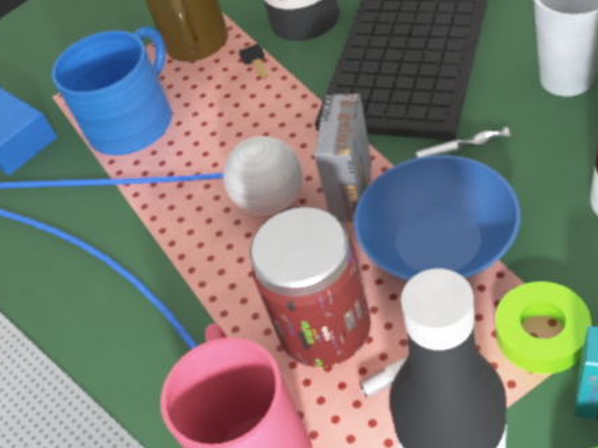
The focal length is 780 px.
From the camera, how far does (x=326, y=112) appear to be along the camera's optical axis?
24.80 inches

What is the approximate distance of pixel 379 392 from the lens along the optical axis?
550 mm

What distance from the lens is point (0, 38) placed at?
93.8 centimetres

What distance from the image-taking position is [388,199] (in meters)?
0.645

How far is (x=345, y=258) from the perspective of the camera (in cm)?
50.8

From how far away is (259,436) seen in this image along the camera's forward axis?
0.442 meters

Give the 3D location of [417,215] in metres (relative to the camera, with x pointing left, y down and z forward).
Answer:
(-0.098, -0.007, 0.647)

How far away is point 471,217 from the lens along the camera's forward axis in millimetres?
634

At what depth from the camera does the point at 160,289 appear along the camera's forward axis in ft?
2.154

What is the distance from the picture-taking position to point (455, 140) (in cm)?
68.3
